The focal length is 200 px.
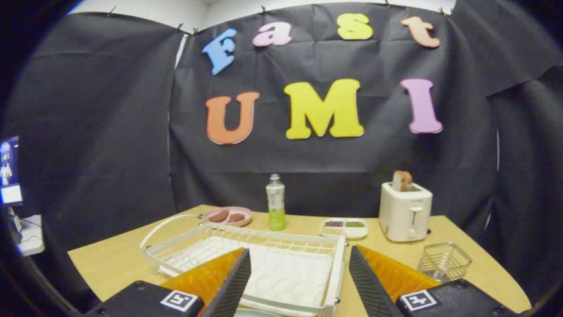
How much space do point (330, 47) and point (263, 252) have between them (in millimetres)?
1022

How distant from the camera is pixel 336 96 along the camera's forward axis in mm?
842

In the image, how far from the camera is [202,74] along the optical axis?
1.06m

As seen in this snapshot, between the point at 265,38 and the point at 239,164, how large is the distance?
2.618 ft

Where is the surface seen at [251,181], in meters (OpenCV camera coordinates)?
(-0.147, 0.126, 0.970)

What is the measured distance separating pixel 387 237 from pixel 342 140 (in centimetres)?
49.4

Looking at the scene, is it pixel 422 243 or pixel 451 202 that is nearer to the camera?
pixel 422 243

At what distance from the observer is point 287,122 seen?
2.995 feet

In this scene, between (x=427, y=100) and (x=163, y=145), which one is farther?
(x=163, y=145)

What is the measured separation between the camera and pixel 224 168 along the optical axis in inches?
39.93

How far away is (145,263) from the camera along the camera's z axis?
0.34 m

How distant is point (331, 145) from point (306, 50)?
0.57m

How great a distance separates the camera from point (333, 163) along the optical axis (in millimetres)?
850

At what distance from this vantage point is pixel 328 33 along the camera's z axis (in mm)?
837

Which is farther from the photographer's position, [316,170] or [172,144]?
[172,144]

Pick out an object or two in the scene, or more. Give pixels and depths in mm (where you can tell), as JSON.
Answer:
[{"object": "bench", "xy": [101, 261]}, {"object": "dish rack", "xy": [286, 274], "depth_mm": 355}, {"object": "basket", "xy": [444, 261], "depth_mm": 300}]

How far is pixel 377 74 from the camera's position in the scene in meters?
0.78

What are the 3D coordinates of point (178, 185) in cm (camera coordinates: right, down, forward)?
(-61.2, 16.9, 108.2)
